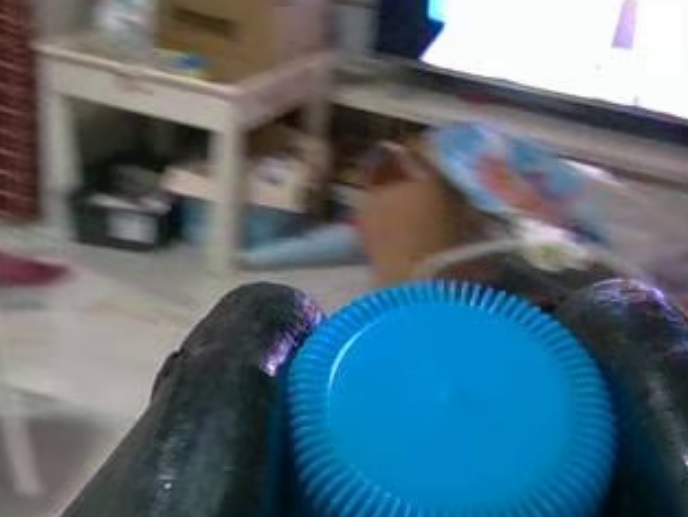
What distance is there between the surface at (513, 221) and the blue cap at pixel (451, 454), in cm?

Just about 140 cm.

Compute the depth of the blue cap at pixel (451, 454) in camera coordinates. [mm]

Approximately 71 mm.

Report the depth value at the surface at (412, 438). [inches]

Estimated at 3 in.

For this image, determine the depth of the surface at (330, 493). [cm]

Maybe 7 cm.

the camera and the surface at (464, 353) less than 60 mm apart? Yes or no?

No.

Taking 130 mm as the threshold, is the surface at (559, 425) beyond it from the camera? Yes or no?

No.

